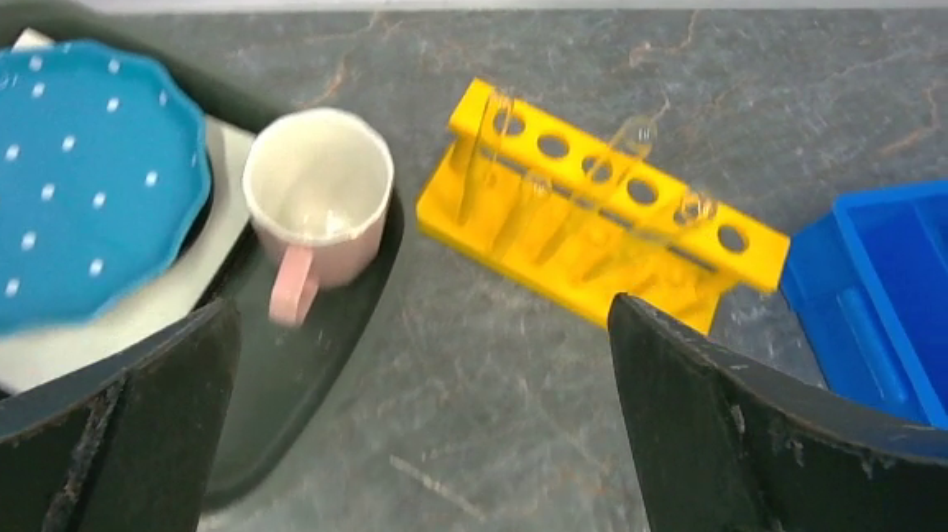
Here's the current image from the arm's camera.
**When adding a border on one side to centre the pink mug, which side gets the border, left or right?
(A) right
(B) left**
B

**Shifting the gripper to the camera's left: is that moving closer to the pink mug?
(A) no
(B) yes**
B

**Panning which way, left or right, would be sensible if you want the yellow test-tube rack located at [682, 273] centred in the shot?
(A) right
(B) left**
A

